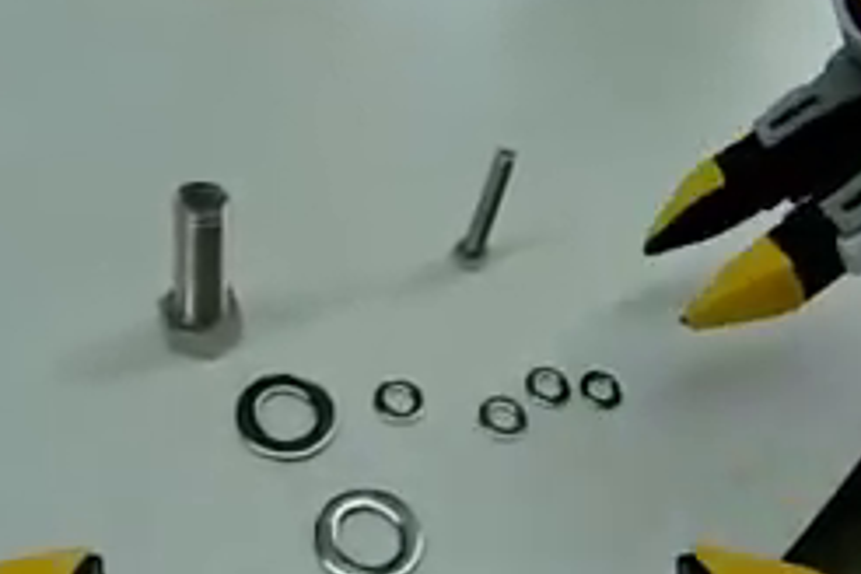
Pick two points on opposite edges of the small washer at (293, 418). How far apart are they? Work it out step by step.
True size ≈ 3.6 cm
Edges: (236, 418), (334, 418)
Size in the image = 334 − 236 = 98 px
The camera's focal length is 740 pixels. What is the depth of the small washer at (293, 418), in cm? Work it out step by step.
Distance = focal length × true size / size in the image = 740 × 3.6 / 98 = 27.2 cm
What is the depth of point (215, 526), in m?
0.23
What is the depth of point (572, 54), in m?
0.53
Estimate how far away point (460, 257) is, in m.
0.34
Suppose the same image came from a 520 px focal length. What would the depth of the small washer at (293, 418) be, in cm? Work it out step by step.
Distance = focal length × true size / size in the image = 520 × 3.6 / 98 = 19.1 cm
